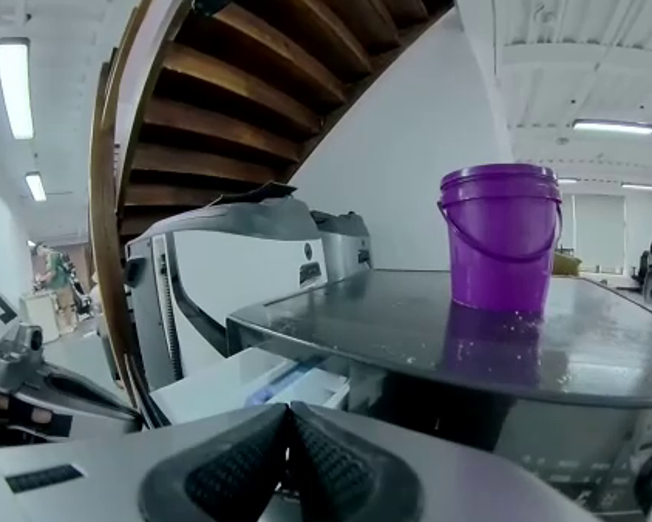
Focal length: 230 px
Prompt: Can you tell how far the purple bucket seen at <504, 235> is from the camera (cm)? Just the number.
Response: 24.5

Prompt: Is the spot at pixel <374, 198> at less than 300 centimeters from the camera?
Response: yes

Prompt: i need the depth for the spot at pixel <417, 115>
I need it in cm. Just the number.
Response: 140.7

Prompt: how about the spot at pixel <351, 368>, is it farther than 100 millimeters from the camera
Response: yes

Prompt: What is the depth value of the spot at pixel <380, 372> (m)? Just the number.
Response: 0.158

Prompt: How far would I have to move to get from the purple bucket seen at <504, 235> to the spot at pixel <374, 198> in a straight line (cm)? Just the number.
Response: 144.5

